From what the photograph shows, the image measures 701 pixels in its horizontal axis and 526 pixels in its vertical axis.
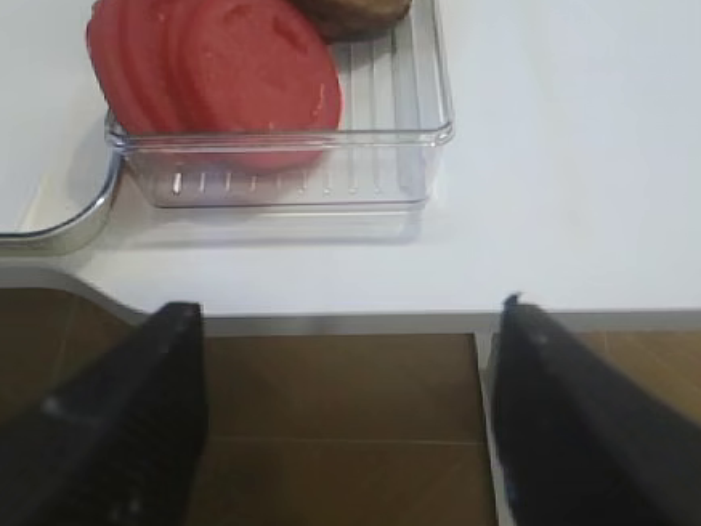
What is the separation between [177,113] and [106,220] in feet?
0.175

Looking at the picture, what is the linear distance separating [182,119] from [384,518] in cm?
84.0

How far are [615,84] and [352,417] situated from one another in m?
0.804

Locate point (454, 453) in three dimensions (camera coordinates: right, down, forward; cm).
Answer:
(13.9, 25.2, 107.2)

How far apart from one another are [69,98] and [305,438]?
79.8 centimetres

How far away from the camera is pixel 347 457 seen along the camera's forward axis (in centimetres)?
107.1

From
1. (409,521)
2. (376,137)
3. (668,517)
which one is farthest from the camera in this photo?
(409,521)

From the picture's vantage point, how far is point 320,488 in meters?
1.054

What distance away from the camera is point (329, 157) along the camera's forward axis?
308 millimetres

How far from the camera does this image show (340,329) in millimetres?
303

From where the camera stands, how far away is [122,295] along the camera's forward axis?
0.299 meters

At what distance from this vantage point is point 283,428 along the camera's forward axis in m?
1.093

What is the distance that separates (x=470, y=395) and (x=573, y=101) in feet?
2.625

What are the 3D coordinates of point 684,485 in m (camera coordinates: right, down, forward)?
(0.029, 0.019, 0.070)

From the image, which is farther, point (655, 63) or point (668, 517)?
point (655, 63)

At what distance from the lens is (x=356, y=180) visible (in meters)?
0.319

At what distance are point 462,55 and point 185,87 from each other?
0.146 metres

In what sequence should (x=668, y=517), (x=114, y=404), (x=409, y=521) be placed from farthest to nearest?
1. (x=409, y=521)
2. (x=114, y=404)
3. (x=668, y=517)

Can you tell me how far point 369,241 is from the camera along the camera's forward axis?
0.312 meters

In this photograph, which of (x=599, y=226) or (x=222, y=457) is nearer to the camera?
(x=599, y=226)

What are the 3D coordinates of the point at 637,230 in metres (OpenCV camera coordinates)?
(0.116, -0.013, 0.317)

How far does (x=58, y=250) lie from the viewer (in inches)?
11.61

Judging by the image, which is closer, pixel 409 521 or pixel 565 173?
pixel 565 173
